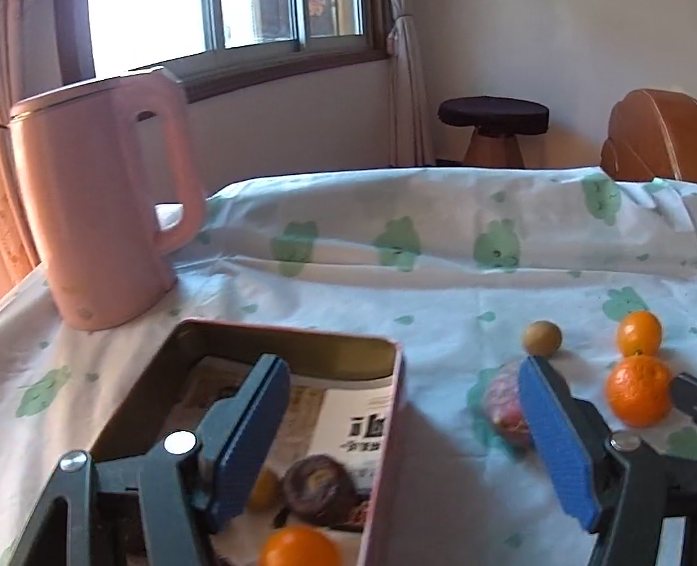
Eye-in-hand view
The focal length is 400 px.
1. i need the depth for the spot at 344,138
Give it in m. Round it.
Looks like 1.89 meters.
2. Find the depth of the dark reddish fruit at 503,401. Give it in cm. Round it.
Estimated at 19 centimeters.
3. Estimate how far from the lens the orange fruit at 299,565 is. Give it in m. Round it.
I'd estimate 0.13 meters.
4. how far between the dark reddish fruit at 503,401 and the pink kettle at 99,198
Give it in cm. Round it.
Straight line: 34 centimeters.
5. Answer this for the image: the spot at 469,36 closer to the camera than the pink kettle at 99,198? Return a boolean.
false
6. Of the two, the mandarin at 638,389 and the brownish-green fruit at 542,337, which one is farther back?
The farther one is the brownish-green fruit.
